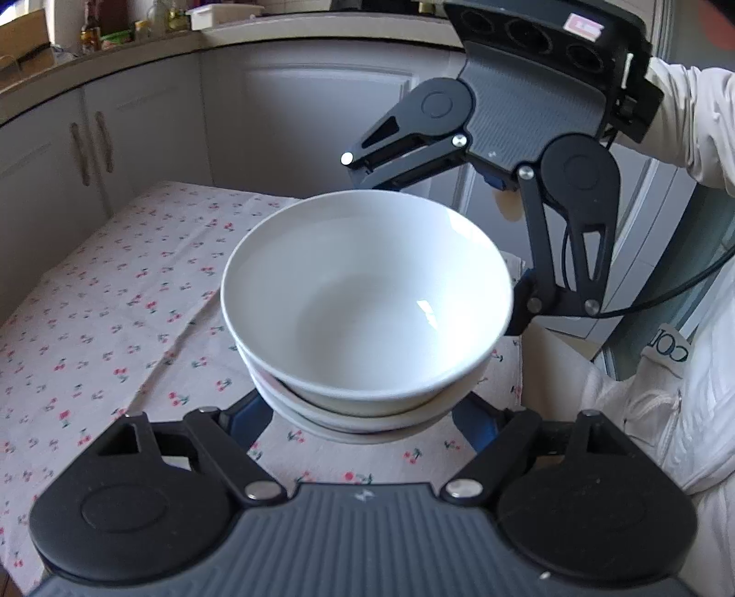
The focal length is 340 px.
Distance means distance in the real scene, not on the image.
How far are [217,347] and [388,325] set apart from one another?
0.615ft

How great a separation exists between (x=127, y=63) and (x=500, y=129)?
743 millimetres

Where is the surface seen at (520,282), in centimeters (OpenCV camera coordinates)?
(7.5, -1.2, 15.1)

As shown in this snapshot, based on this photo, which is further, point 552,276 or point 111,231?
point 111,231

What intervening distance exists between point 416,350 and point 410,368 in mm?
10

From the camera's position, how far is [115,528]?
0.038 meters

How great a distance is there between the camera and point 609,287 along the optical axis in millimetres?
792

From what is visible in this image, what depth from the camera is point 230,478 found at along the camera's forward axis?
0.062m

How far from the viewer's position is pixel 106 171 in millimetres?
541

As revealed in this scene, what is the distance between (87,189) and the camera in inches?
20.15

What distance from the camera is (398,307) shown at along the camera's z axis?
6.46 inches

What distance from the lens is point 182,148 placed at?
0.751 m

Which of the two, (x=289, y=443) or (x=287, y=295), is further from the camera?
(x=289, y=443)

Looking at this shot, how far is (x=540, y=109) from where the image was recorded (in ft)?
0.443

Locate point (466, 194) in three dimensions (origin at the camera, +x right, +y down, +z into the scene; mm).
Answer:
(241, -264, 740)

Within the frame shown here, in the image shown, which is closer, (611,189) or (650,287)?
(611,189)

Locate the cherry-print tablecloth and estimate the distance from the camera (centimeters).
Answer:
(115,329), 28.3 centimeters

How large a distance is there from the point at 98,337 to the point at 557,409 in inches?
19.50

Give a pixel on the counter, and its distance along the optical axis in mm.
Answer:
(132, 59), 434 mm
